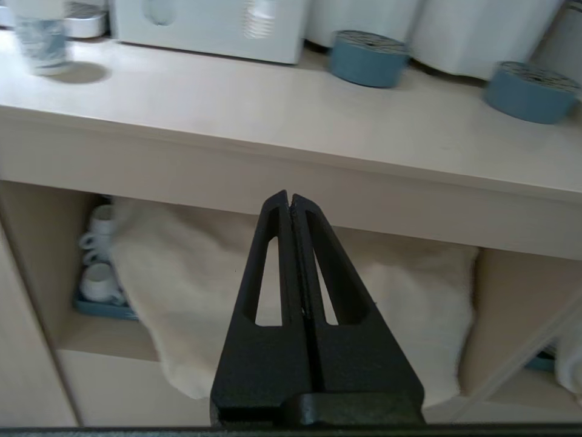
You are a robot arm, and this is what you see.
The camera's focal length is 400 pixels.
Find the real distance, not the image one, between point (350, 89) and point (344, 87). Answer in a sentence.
Going straight from point (350, 89) to point (344, 87) covers 0.9 centimetres.

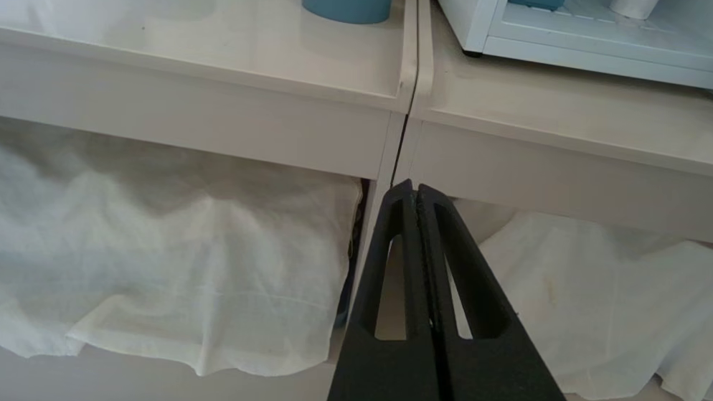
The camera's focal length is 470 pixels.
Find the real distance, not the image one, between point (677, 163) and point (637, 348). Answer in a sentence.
Going straight from point (677, 163) to point (637, 348) covers 43.7 centimetres.

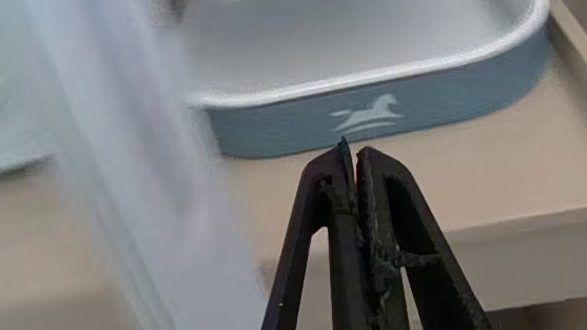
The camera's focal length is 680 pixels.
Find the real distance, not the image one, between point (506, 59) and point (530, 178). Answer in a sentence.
Going straight from point (506, 59) to point (530, 178) covers 10.9 centimetres.

